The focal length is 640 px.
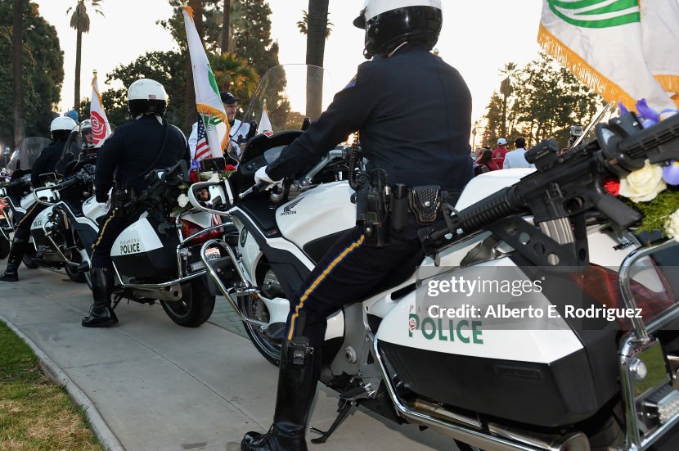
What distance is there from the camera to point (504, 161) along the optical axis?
43.8 feet

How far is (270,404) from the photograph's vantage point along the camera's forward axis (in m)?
3.80

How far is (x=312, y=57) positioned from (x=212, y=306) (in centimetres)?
493

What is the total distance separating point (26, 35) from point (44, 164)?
43.7m

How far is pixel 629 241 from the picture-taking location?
7.03 ft

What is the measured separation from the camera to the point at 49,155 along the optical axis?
7.87m

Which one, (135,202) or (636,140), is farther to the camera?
(135,202)

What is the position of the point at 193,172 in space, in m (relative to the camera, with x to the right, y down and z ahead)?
(-1.15, -0.42, 5.03)

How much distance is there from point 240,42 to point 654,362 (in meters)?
53.0

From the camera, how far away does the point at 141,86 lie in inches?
213

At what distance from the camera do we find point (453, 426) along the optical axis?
230 cm

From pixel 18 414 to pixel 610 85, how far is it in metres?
3.49

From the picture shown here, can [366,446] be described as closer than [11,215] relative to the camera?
Yes

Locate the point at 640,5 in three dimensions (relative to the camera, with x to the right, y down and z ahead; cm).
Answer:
(151, -110, 320)

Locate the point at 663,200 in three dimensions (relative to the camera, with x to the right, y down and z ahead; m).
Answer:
(0.97, -0.07, 1.93)

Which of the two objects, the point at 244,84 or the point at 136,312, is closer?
the point at 136,312

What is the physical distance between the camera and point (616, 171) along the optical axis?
1.91 m

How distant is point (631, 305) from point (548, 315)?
242 mm

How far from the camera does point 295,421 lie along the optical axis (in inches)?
117

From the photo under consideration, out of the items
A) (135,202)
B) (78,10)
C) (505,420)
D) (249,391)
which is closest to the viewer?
(505,420)

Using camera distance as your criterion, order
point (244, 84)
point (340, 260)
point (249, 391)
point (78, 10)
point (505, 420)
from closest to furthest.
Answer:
1. point (505, 420)
2. point (340, 260)
3. point (249, 391)
4. point (244, 84)
5. point (78, 10)

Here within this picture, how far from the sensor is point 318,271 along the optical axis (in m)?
2.82

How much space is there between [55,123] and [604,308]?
7.84 meters
